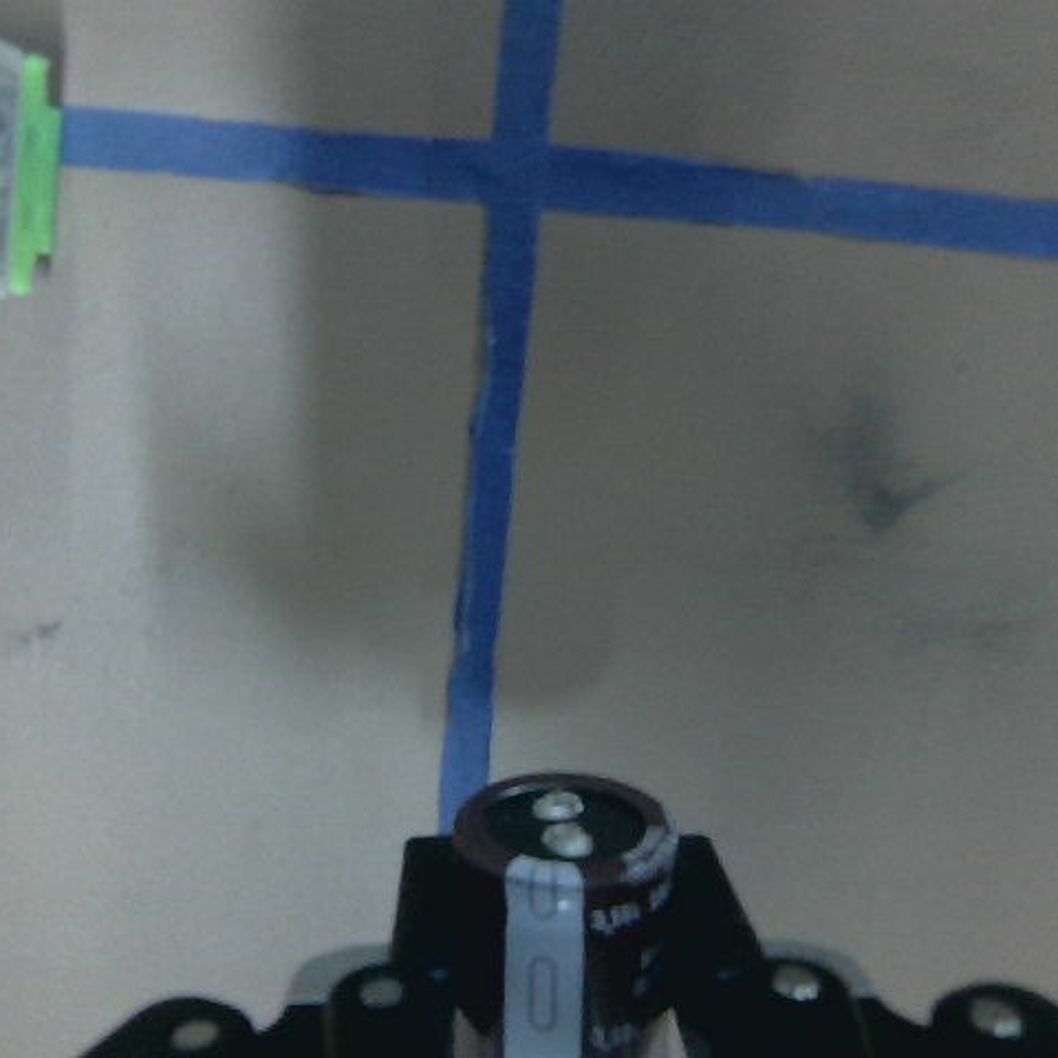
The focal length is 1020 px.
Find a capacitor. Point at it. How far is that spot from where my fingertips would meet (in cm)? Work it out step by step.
Where the fingertips would meet: at (554, 898), depth ≈ 16.0 cm
Capacitor: at (565, 858), depth ≈ 12.4 cm
Ahead = object depth − fingertip depth = 12.4 − 16.0 = -3.6 cm
Right of the fingertips ≈ -0.1 cm
Down from the fingertips ≈ -1.8 cm
Total distance = √(ahead² + right² + down²) = √((-3.6)² + (-0.1)² + (-1.8)²) = 4.0 cm
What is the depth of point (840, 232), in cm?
18.0
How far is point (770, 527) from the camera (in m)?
0.20
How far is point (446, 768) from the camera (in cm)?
20.2
